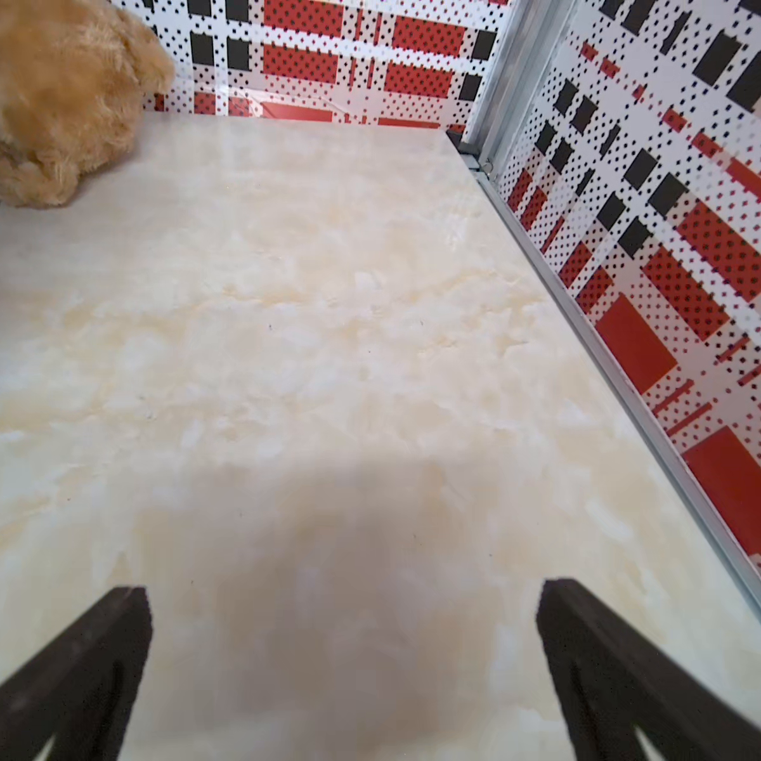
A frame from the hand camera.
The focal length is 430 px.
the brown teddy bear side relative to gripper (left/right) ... left
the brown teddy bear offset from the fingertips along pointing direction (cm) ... 22.5
